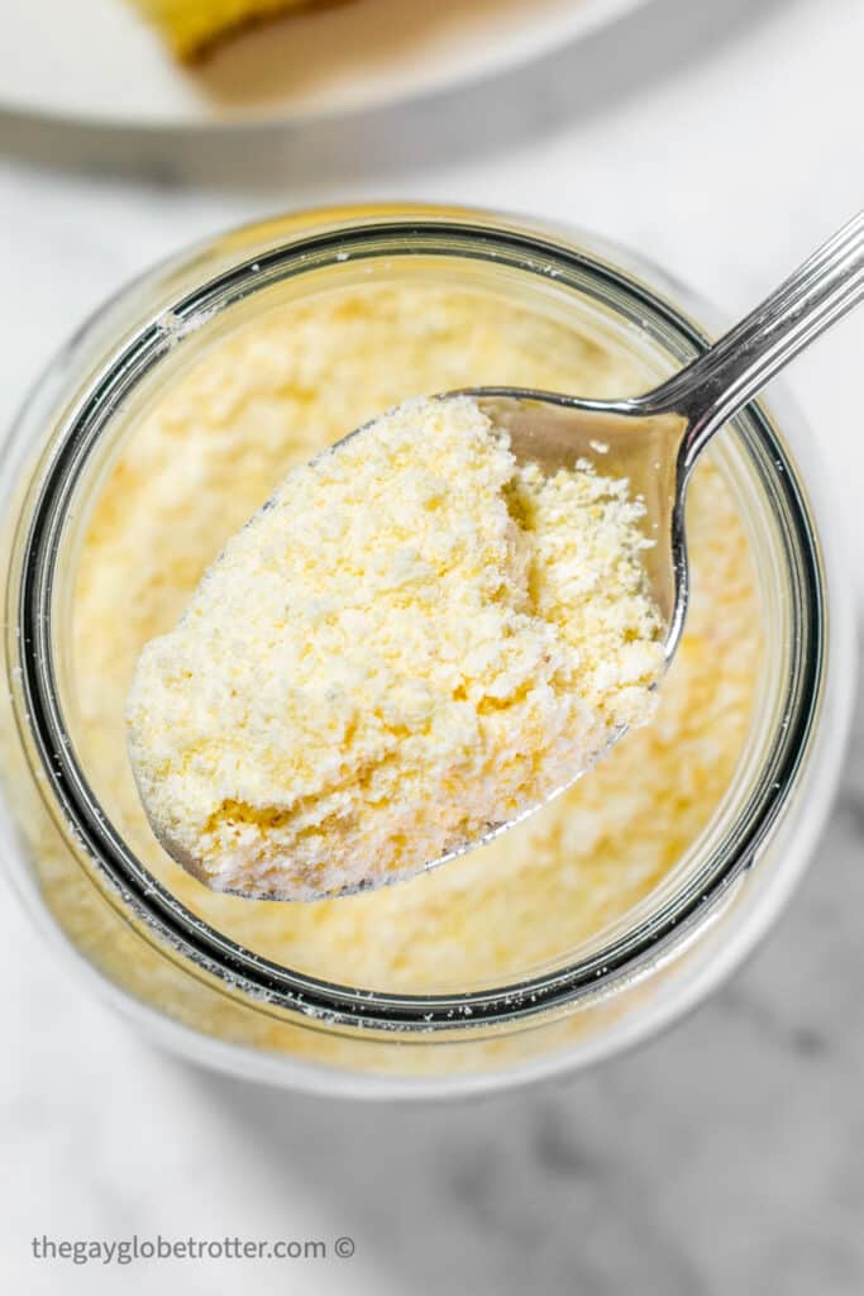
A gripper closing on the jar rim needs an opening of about 100 mm.
